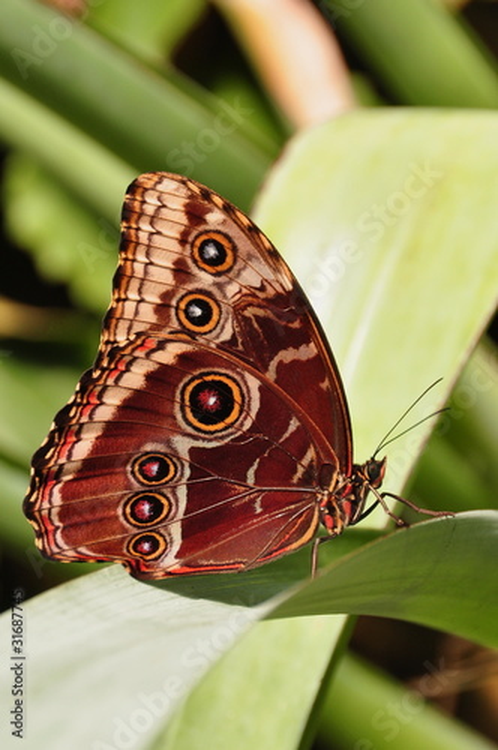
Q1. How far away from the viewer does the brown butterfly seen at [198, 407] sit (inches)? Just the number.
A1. 10.1

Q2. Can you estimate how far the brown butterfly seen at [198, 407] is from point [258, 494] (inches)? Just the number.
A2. 0.9

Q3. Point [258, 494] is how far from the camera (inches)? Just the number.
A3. 10.3

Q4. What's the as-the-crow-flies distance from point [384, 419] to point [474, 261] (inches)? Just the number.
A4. 1.4

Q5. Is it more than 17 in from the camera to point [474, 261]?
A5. No.

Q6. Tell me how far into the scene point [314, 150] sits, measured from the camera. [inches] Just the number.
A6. 11.4

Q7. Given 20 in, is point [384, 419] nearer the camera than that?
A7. Yes.

